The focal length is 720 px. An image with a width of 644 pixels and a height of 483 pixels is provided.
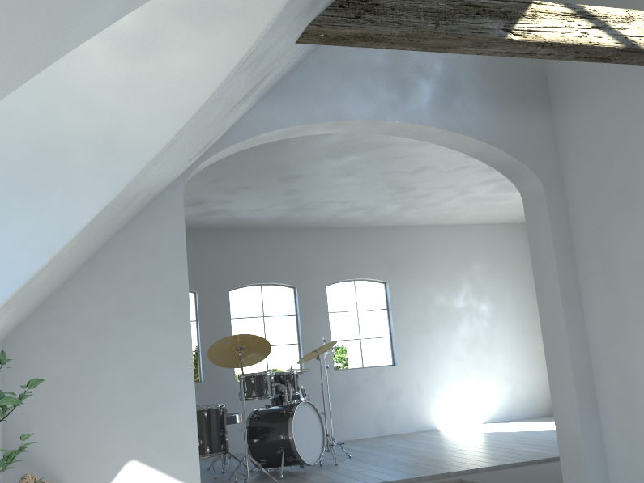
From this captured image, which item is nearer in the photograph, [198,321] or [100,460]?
[100,460]

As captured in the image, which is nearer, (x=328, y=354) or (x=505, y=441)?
(x=505, y=441)

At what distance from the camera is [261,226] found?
9.68 m

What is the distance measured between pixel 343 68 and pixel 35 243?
2666mm

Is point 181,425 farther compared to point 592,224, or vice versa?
point 592,224

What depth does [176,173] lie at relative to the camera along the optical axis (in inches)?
155

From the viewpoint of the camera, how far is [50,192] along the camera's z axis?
272 cm

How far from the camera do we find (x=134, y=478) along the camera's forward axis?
3846mm

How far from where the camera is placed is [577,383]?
4.95m

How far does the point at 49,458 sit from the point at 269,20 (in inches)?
103

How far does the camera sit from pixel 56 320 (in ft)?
12.6

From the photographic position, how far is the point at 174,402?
4.00 metres

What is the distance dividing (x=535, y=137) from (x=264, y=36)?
10.4 ft

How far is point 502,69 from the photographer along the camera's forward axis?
206 inches

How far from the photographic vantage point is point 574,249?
5148mm

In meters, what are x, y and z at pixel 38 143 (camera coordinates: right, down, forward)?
(-1.06, -0.37, 2.63)

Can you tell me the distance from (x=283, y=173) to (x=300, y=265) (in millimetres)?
2969

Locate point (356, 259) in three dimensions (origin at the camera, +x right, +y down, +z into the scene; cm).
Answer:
(48, 25, 1025)

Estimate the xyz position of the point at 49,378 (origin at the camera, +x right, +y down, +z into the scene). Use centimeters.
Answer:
(-147, 74, 379)

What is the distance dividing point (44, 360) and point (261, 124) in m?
1.90

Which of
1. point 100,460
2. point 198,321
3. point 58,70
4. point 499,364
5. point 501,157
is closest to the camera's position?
point 58,70

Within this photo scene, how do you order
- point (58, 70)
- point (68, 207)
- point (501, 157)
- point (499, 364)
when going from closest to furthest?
point (58, 70)
point (68, 207)
point (501, 157)
point (499, 364)

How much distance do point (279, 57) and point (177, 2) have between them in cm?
120
